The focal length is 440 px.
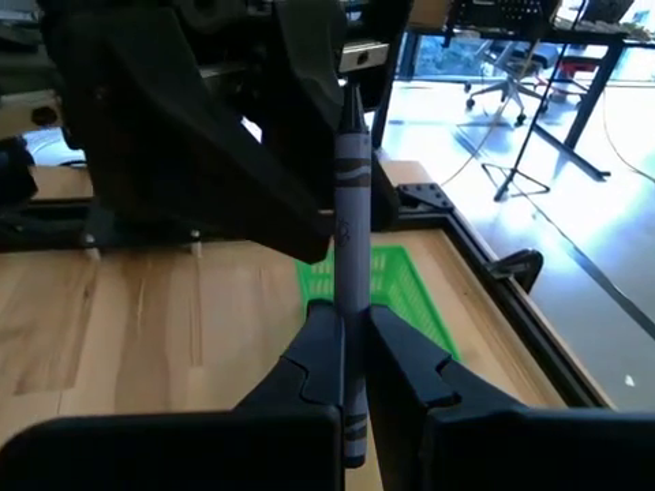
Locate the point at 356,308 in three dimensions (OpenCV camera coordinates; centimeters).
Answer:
(0.7, 1.4, 10.0)

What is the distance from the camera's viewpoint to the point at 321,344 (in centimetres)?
8.0

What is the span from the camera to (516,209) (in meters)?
2.435

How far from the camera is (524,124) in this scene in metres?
3.339

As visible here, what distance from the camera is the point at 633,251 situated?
2.223 m

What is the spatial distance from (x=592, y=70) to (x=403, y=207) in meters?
3.671

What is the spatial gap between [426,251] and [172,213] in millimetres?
440

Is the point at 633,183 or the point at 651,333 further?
the point at 633,183

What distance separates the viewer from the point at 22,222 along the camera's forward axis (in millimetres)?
454

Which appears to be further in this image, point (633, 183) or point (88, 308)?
point (633, 183)

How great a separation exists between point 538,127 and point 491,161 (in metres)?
0.782

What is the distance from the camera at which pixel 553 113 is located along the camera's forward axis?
11.523 ft

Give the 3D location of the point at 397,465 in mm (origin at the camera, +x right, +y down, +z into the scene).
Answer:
(12, 36, 73)

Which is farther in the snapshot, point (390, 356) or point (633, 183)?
point (633, 183)

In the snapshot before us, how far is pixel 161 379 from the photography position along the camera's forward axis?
1.189ft

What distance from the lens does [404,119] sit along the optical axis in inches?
127.00

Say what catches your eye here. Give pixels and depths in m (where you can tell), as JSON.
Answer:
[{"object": "green bin", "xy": [377, 281]}, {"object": "grey crayon", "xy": [350, 217], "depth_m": 0.100}]

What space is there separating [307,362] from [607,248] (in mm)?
2554
